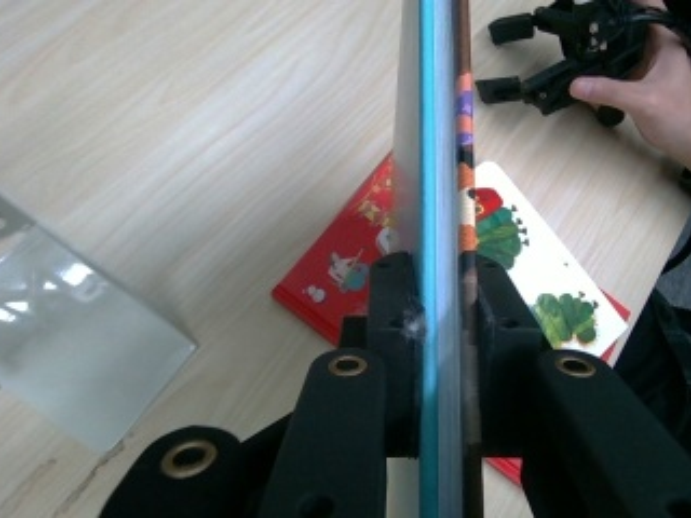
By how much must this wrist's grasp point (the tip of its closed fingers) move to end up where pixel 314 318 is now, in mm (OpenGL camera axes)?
(-42, -35, -227)

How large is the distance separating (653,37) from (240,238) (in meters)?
0.367

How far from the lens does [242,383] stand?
329 mm

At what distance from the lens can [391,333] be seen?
0.078 m

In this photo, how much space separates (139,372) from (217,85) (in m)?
0.228

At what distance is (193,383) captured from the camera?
0.325 metres

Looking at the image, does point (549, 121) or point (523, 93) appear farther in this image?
point (549, 121)

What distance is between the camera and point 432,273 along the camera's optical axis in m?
0.084

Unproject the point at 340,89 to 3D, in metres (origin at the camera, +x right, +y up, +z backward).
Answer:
(-0.004, 0.147, -0.407)

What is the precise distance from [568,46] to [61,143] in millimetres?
416

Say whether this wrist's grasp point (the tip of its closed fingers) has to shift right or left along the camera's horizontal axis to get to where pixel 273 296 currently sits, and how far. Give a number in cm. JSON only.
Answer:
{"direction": "left", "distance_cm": 7.1}

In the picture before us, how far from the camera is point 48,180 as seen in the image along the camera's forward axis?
348 mm

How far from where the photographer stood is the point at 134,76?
38.0 cm

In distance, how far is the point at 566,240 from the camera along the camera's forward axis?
15.79 inches

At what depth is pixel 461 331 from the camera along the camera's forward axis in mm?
81

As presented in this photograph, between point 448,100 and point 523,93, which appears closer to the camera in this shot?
point 448,100

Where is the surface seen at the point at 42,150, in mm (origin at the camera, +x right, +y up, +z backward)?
(-214, 77, -353)

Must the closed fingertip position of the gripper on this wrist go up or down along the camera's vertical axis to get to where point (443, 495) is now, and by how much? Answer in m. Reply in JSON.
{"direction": "down", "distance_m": 0.030}

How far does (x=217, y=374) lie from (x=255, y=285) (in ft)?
0.218

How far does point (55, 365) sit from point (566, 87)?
430 millimetres

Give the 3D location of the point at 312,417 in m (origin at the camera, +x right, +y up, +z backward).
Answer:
(-0.004, -0.021, -0.062)

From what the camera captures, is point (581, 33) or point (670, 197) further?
point (670, 197)

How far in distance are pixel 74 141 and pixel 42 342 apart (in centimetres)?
14.4

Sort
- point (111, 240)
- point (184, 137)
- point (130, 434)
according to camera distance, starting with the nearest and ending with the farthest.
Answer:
point (130, 434) < point (111, 240) < point (184, 137)

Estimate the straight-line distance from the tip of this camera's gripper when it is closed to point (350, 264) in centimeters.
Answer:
24.3

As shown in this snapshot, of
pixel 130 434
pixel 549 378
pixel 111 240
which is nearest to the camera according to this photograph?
pixel 549 378

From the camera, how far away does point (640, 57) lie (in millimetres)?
358
